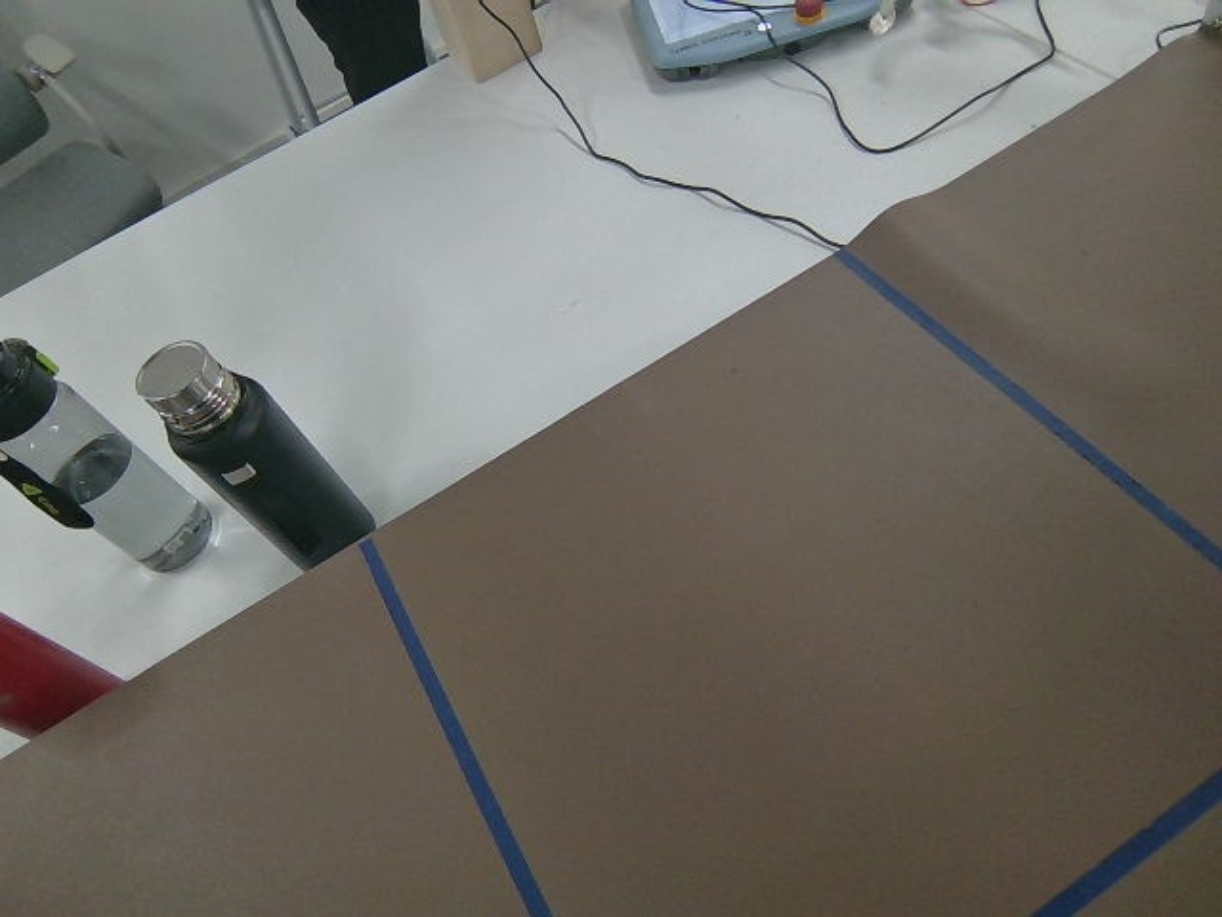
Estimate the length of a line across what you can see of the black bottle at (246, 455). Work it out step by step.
True span ~ 6.6 cm
Edges: (212, 486), (288, 420)
Apparent span = sqrt((288 - 212)**2 + (486 - 420)**2) = 101 px
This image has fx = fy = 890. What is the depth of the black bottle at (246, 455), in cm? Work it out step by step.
Depth = focal length * true span / apparent span = 890 * 6.6 / 101 = 58.2 cm
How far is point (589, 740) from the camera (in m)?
0.496
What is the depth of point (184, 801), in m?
0.526
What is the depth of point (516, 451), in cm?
62.0
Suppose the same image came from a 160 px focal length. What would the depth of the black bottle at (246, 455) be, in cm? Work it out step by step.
Depth = focal length * true span / apparent span = 160 * 6.6 / 101 = 10.5 cm
